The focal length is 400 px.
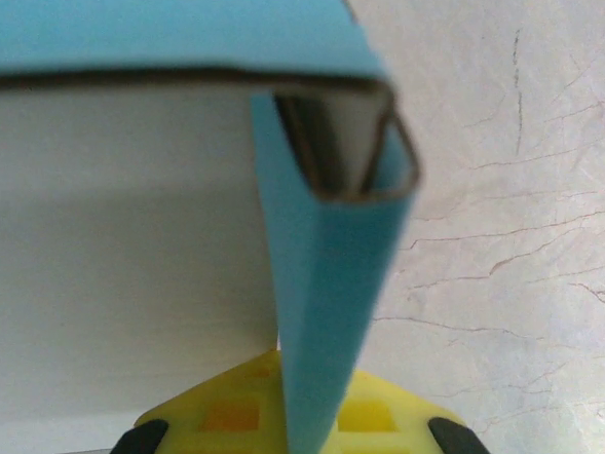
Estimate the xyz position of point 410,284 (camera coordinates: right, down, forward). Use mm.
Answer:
(40, 21, 150)

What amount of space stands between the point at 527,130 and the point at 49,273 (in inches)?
6.90

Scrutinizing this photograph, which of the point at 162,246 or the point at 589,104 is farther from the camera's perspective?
the point at 589,104

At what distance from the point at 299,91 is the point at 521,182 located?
9.4 cm

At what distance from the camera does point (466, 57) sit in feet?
0.482

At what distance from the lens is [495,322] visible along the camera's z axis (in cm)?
16.0

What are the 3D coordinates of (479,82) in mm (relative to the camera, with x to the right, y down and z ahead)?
(65, -53, 149)

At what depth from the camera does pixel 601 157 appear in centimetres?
16.4

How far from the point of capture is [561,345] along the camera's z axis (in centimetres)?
16.8

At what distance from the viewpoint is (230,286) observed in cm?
13.3

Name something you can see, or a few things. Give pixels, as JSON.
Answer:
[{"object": "paper box", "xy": [336, 264]}]

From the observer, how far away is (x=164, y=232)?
0.417 feet

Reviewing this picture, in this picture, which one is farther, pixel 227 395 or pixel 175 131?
pixel 175 131

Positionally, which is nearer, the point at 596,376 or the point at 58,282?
the point at 58,282

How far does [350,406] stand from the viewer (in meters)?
0.071

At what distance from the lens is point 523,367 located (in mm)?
165

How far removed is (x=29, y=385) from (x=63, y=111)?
88 millimetres

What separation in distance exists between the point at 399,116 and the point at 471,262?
6.2 cm
